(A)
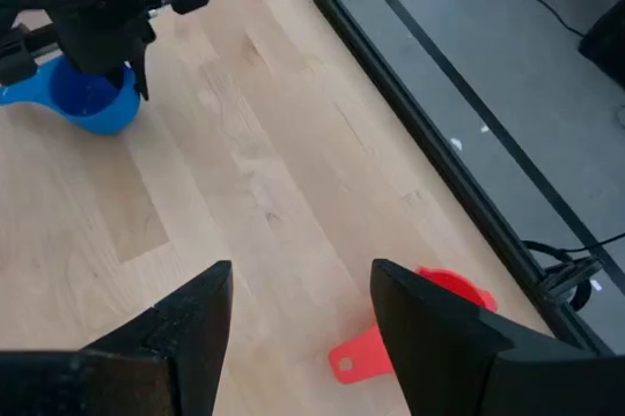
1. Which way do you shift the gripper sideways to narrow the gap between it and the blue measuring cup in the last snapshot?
Left
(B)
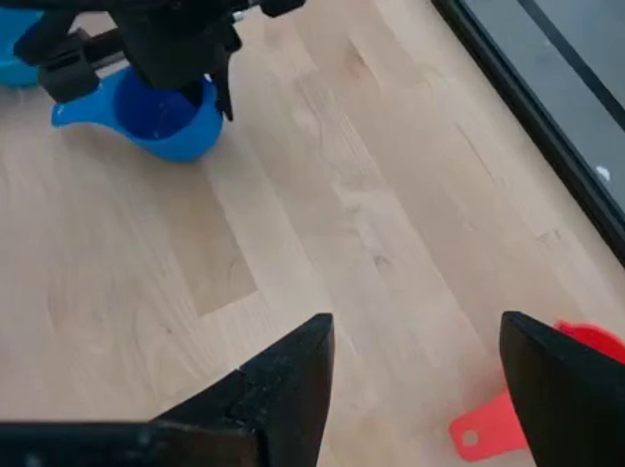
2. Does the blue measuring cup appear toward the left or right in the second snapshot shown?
Left
